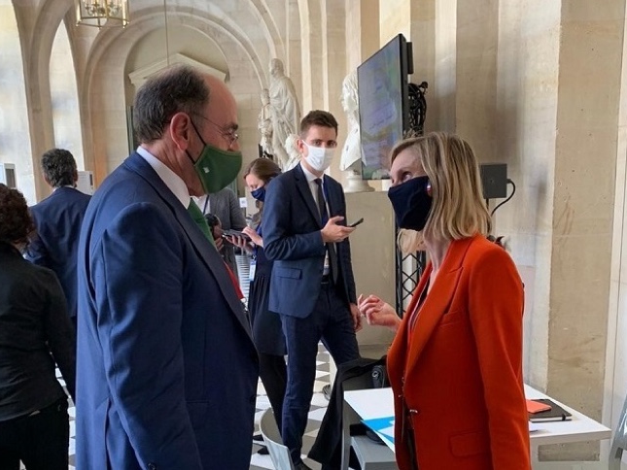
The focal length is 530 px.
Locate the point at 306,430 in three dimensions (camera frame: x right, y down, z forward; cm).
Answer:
(-5, 135, 366)

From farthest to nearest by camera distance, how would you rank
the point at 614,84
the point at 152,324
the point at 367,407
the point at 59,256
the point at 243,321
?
the point at 59,256 > the point at 614,84 > the point at 367,407 > the point at 243,321 > the point at 152,324

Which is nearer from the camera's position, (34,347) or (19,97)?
(34,347)

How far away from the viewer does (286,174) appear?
2837 millimetres

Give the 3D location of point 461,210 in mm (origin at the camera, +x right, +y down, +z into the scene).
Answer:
(419, -70, 1491)

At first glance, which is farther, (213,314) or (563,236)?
(563,236)

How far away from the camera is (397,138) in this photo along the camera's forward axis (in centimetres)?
331

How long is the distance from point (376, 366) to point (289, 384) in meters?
0.65

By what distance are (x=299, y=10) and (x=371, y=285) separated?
7750mm

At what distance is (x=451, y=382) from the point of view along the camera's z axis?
4.69 feet

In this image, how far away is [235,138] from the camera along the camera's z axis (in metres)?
1.42

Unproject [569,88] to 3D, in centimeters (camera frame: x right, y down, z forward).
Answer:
(119, -68, 244)

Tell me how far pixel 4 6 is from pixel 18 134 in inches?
89.5

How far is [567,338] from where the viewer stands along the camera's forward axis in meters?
2.60

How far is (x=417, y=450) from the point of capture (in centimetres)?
150

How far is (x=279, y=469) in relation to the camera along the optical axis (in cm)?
163

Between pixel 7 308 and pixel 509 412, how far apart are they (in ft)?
5.68

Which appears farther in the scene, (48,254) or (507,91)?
(48,254)

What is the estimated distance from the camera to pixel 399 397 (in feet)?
5.25

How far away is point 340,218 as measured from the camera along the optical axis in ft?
9.06

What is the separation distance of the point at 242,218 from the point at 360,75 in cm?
151

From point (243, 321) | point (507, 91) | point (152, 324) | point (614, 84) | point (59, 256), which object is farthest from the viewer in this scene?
point (59, 256)

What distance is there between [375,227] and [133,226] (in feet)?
9.88
